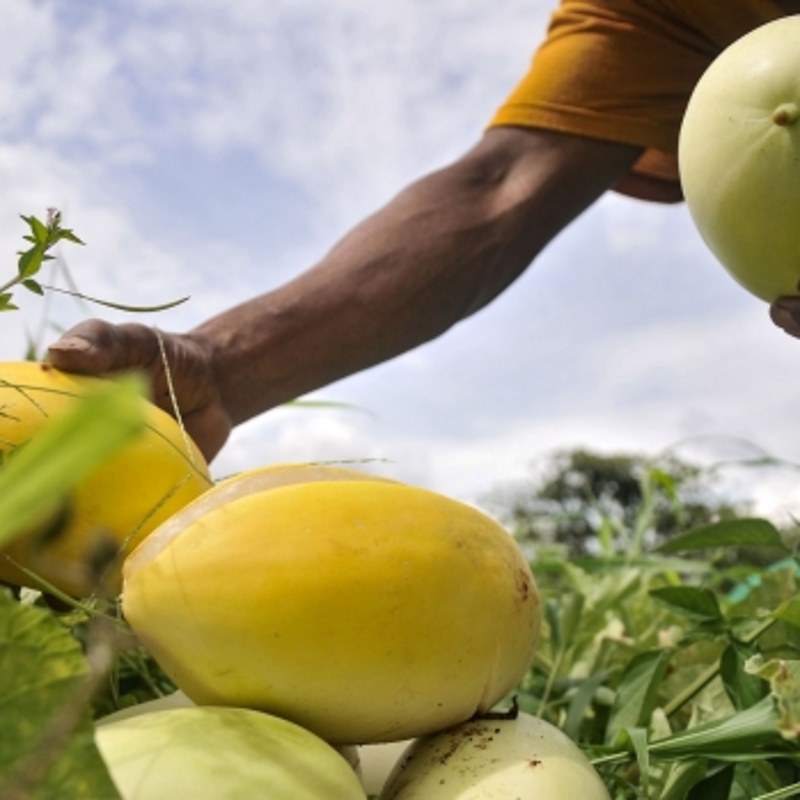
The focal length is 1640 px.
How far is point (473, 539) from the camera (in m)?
0.723
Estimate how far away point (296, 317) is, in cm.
120.7
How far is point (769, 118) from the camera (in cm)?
86.9
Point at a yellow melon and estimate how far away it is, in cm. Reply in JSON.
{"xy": [335, 604], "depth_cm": 68.3}
